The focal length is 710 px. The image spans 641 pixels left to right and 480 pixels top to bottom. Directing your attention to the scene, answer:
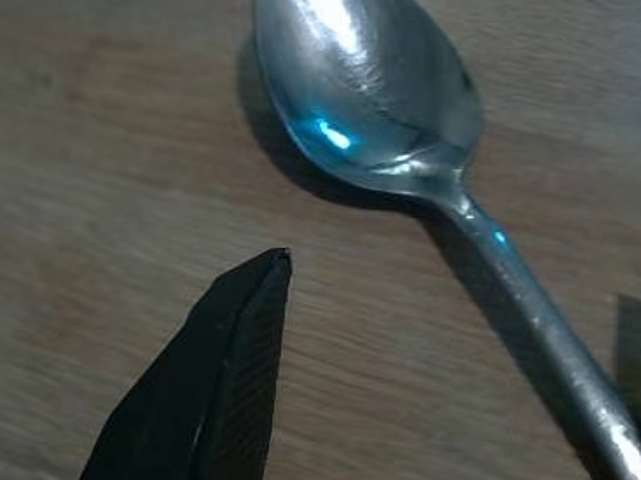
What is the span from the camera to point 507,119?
133 mm

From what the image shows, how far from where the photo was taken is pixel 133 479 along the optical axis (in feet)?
0.222

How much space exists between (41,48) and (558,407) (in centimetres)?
12.7

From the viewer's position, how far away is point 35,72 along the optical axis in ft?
0.495

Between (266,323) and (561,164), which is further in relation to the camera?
(561,164)

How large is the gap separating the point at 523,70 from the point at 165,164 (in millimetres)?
74

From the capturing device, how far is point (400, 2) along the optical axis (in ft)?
0.424

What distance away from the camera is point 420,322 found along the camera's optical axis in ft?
0.362

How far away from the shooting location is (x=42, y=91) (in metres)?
0.147

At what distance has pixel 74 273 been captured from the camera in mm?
120

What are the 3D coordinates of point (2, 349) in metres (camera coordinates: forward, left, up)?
(0.113, 0.048, -0.016)

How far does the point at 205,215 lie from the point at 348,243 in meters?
0.026

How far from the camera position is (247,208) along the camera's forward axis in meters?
0.127

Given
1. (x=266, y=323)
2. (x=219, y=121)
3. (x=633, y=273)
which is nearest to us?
(x=266, y=323)

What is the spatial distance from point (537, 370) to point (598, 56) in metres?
0.073

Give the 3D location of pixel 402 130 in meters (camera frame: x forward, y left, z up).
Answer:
(0.120, -0.014, 0.019)

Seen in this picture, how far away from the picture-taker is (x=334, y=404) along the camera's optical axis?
0.104 meters

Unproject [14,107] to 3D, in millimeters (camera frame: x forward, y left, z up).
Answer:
(145, 60, 27)

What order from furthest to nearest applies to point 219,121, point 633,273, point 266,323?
point 219,121 > point 633,273 > point 266,323

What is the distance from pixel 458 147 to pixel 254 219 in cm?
3.8

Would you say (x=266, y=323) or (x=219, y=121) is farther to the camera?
(x=219, y=121)

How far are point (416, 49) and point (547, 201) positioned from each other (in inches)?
1.43

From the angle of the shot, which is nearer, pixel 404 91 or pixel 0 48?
pixel 404 91
